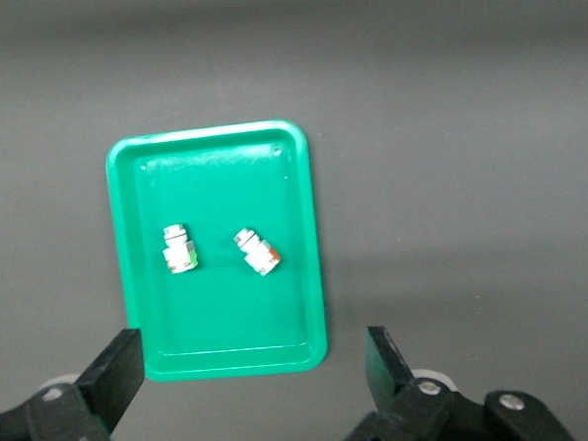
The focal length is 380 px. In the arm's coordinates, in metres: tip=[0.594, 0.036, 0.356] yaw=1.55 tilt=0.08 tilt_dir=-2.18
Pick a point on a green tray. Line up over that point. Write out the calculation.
Green tray: pixel (214, 320)
Where the gripper would land: (291, 243)
Error right in the picture: about -0.110 m
Error up in the picture: about -0.108 m
Picture right, in the arm's axes = (cos(yaw), sin(yaw)) = (cos(1.55), sin(1.55)) = (0.021, 1.000)
Picture up, in the arm's axes = (-sin(yaw), cos(yaw)) = (-1.000, 0.021)
Move = error right * picture right + error up * picture up = -0.110 * (0.021, 1.000) + (-0.108) * (-1.000, 0.021) = (0.106, -0.112) m
Goal = tip + move = (0.594, 0.036) + (0.106, -0.112) = (0.700, -0.076) m
Length of the move = sqrt(0.106^2 + (-0.112)^2) = 0.154 m
Lined up already (within 0.02 m)? 0.154 >= 0.02, so no
